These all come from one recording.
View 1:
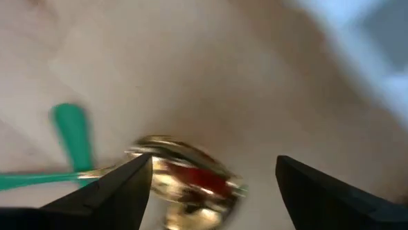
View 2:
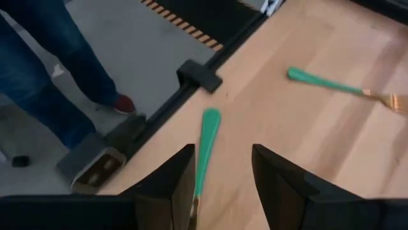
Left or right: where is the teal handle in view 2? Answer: Right
